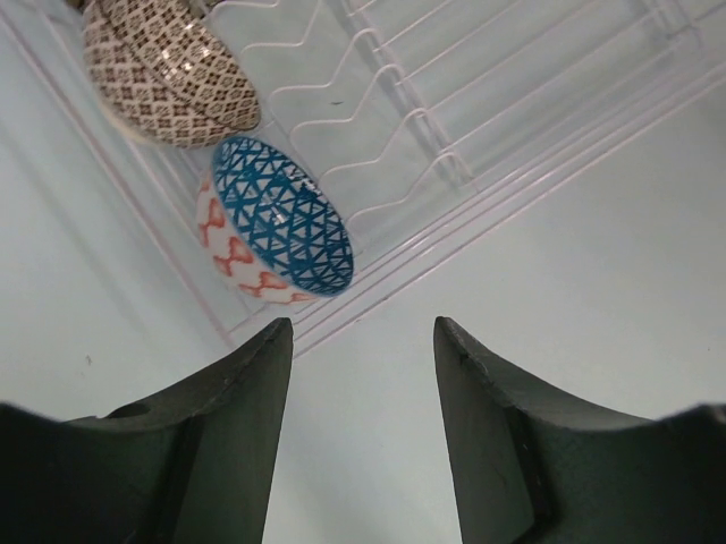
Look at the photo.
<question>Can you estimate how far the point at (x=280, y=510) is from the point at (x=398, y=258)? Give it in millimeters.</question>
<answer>248 millimeters</answer>
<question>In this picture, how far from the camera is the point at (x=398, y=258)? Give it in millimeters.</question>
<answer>362 millimeters</answer>
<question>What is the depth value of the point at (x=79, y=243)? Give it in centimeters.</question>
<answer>36.9 centimeters</answer>
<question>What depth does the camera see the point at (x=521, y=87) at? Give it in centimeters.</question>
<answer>34.3 centimeters</answer>
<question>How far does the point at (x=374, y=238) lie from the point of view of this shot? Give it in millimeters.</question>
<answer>360 millimeters</answer>
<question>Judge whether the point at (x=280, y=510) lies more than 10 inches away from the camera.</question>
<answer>yes</answer>
